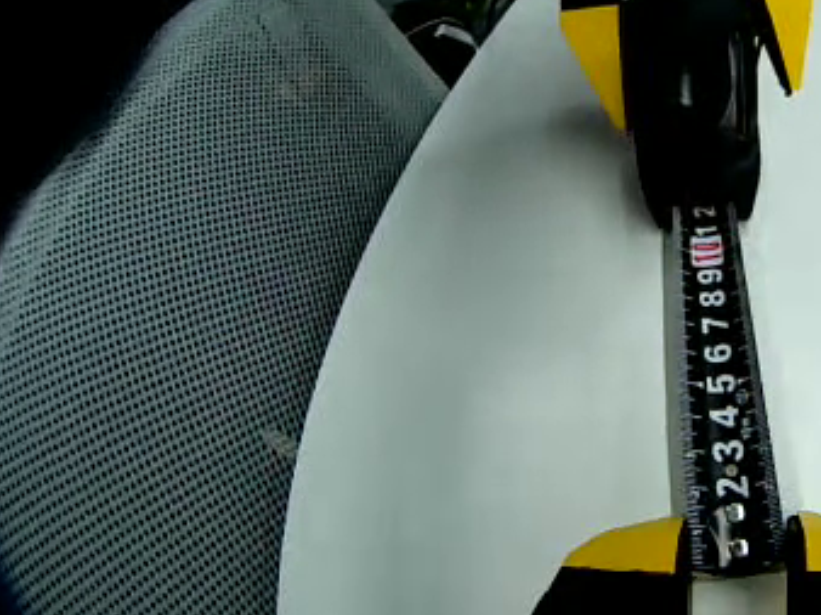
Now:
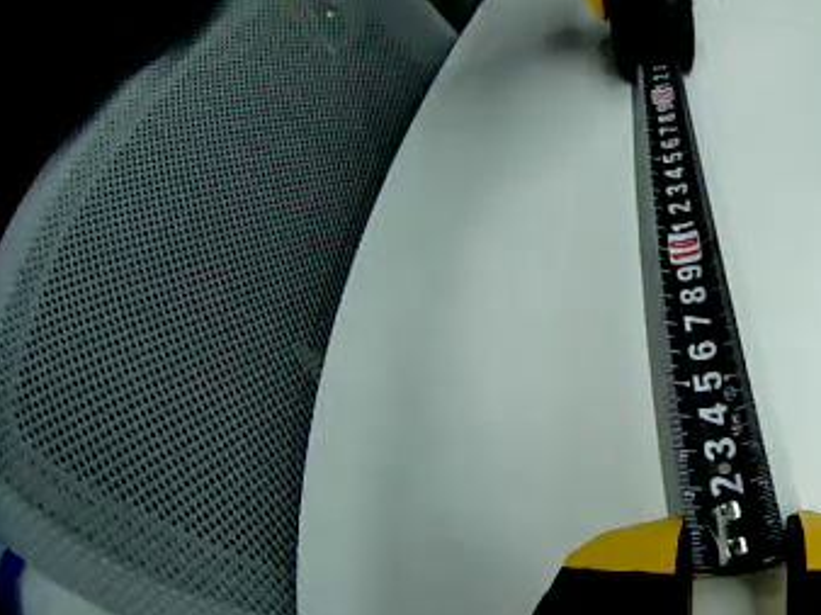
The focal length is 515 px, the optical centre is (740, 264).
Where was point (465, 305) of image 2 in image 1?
[434, 601]
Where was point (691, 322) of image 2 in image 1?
moved
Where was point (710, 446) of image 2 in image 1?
moved
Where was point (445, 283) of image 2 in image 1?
[407, 556]
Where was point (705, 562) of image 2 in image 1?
on the gripper
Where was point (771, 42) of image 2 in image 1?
out of view
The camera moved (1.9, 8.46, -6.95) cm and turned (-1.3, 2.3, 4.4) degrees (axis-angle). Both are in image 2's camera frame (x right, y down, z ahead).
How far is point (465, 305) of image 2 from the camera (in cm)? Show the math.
Match in image 1: (434, 601)
Lens distortion: too large to triangulate
Depth by eye ≈ 17.2 cm
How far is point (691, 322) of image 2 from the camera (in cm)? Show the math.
Match in image 1: it moved, so can't triangulate
Depth by eye ≈ 15.4 cm
